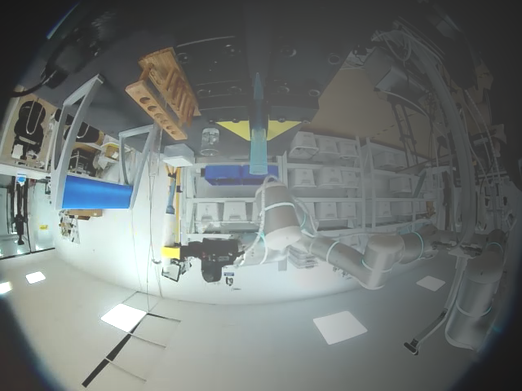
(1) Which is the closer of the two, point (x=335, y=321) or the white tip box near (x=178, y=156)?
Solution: The white tip box near (x=178, y=156).
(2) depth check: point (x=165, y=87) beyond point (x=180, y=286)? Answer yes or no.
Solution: No.
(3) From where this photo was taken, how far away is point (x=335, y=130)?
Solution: Around 2.00 meters.
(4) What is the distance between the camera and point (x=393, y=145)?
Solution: Around 2.15 meters.
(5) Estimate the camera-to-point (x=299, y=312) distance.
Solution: Around 2.17 meters.
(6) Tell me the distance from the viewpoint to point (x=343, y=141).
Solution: Around 2.05 meters.
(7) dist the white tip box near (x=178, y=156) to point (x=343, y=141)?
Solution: Around 2.16 meters.
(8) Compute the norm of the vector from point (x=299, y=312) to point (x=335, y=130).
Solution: Around 2.68 meters.
